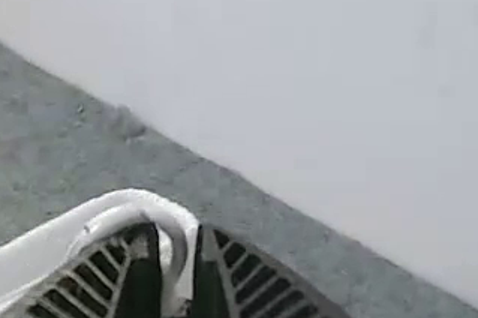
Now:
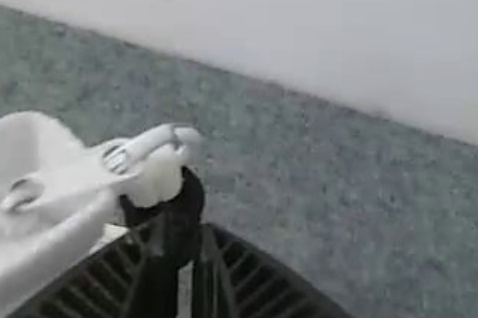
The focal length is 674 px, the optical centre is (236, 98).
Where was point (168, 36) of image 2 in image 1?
[432, 264]
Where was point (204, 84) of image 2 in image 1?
out of view
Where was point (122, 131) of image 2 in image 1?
out of view
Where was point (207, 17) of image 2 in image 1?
out of view
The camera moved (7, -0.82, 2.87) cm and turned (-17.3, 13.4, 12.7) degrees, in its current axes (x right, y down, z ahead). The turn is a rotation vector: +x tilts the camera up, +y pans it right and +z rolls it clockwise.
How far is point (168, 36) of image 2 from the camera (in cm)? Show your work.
In image 1: (432, 264)
Lens distortion: small
Without the rotation = (432, 264) rotated by (17.3, -13.4, -12.7) degrees = (275, 28)
Disparity in x = 275 - 168 = 107 px
Pixels from centre = 275 - 236 = 39 px
Depth = (focal length · move right - pixels from centre · move ahead) / disparity = (674 · 7 - 39 · 2.87) / 107 = (4718 - 111.93) / 107 = 4606.07 / 107 = 43.0 cm
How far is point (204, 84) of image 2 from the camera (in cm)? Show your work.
In image 1: out of view, so can't triangulate
Depth ≈ 42.2 cm
